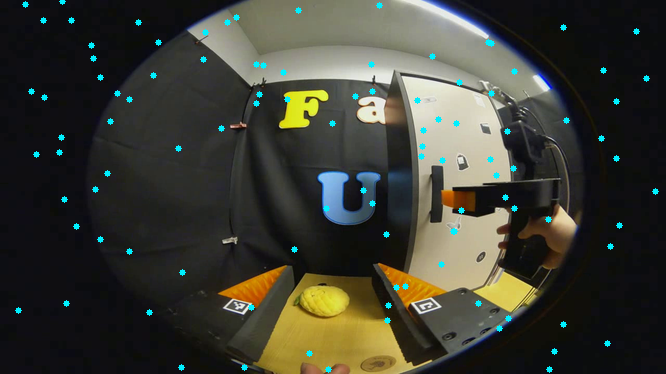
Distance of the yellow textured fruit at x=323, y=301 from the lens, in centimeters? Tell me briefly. Depth: 47.5 centimeters.
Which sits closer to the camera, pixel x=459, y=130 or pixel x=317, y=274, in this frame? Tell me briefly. Closer: pixel x=459, y=130
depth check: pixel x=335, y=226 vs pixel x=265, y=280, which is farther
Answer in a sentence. Pixel x=335, y=226 lies farther out.
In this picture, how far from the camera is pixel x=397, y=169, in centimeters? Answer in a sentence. I'd say 52.3 centimeters.
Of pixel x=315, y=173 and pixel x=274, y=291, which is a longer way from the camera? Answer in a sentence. The more distant is pixel x=315, y=173.
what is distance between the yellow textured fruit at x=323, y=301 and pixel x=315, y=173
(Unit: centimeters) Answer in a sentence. That's roughly 68.6 centimeters.
